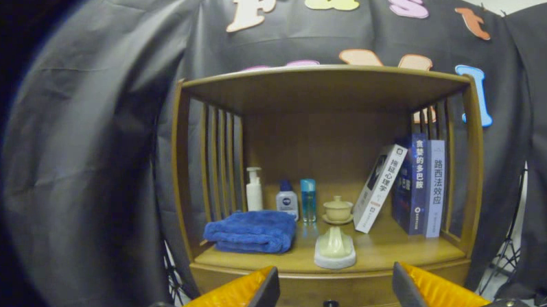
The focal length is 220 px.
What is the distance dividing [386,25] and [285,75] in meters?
0.732

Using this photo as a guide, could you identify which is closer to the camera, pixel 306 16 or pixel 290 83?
pixel 290 83

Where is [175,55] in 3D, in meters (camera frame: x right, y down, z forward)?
(-0.487, -0.519, 0.868)

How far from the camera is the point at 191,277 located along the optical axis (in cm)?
79.7

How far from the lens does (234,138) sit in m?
0.677

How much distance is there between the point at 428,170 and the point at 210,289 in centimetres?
55.6

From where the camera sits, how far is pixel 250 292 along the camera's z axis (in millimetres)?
101

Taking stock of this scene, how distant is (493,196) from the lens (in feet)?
1.895

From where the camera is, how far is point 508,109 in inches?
21.74

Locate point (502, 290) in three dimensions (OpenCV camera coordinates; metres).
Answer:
(1.276, 0.907, 0.512)

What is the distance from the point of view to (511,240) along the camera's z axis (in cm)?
58.3

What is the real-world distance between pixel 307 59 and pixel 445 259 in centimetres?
85.4

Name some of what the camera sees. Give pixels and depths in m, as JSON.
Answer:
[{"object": "folded blue towel", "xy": [252, 230], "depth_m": 0.430}, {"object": "wooden cabinet", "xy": [331, 256], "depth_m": 0.335}, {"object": "tripod", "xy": [506, 256], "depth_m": 0.609}, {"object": "countertop", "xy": [386, 246], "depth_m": 0.391}, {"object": "lidded cup", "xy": [338, 208], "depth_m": 0.571}]

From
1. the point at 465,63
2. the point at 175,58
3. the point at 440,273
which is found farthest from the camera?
the point at 175,58

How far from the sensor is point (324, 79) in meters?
0.409

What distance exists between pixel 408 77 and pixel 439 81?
0.066 metres

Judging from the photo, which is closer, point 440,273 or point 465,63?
point 440,273

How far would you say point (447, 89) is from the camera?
35.2 centimetres
